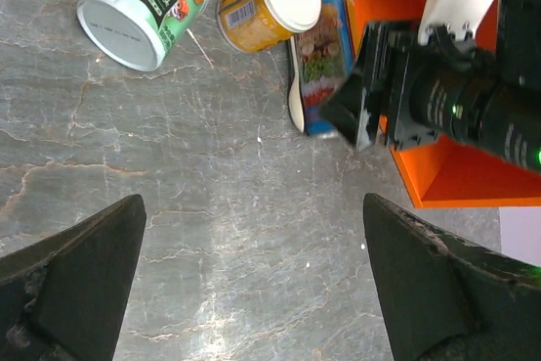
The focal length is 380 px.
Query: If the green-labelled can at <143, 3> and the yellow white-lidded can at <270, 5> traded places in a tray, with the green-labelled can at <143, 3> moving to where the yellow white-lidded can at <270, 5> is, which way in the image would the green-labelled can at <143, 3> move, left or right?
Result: right
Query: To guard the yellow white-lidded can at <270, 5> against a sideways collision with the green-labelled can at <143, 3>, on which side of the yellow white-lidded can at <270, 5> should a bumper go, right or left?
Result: left
